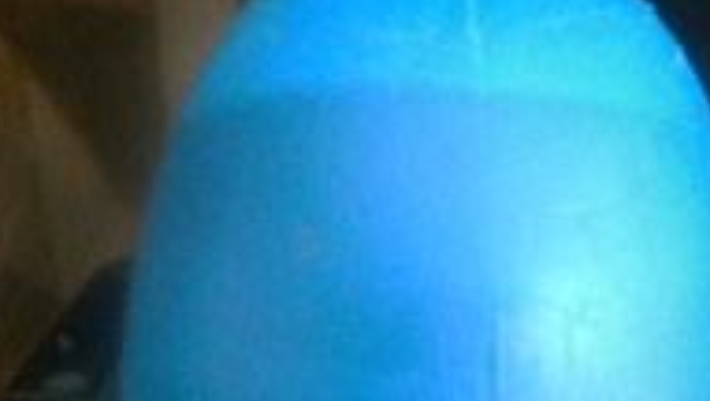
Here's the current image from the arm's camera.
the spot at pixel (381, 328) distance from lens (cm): 7.1
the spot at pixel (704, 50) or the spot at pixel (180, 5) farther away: spot at pixel (180, 5)
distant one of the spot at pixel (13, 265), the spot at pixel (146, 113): spot at pixel (146, 113)
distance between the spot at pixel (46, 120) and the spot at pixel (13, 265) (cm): 2.6
